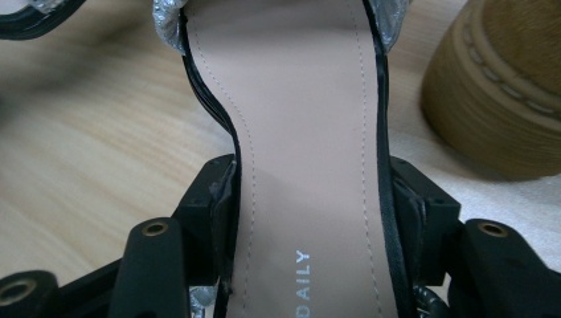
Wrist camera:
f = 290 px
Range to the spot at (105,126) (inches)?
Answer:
8.0
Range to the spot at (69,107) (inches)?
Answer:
8.6
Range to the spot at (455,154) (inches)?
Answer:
5.8
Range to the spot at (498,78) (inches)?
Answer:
4.2
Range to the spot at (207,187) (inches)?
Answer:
3.0
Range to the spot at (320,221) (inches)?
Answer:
3.0
